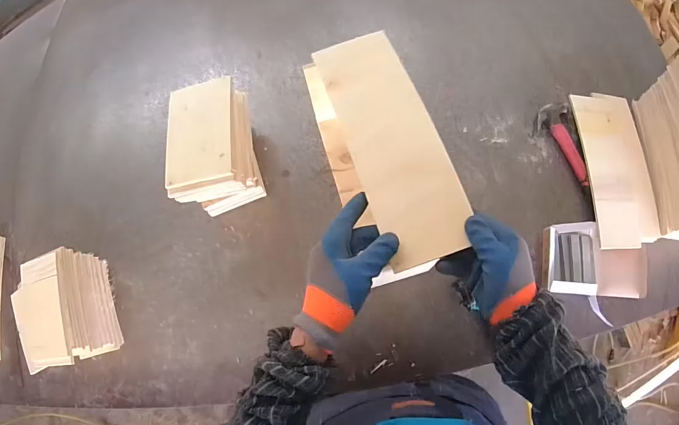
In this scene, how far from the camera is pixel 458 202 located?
44.2 cm

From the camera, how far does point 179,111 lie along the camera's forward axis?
1.949ft

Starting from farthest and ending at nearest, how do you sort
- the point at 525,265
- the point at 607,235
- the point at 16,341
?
the point at 16,341 > the point at 607,235 > the point at 525,265

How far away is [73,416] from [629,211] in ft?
7.670

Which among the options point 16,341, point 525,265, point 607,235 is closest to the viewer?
point 525,265

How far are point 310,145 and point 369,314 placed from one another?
0.344m

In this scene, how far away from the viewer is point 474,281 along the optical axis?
0.434 meters

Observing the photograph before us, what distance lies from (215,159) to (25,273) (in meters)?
0.438

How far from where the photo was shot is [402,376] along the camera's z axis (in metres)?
0.633

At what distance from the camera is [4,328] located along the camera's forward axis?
708mm

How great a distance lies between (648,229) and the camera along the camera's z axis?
62.5 cm

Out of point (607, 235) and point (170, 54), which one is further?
point (170, 54)

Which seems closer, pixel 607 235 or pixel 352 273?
pixel 352 273

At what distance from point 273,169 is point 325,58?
0.274 metres

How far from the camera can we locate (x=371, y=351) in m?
0.638

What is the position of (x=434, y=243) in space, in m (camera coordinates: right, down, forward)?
(0.111, 0.035, 0.432)

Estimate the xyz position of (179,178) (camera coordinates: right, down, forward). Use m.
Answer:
(-0.248, -0.058, 0.557)

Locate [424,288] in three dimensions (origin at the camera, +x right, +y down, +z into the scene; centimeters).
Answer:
(14.9, 13.1, 64.6)

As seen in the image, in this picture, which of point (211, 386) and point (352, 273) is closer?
point (352, 273)

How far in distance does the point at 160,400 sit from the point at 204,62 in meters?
0.776

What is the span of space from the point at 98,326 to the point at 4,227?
569 mm

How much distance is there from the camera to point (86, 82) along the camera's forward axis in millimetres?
886

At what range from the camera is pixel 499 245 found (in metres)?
0.391
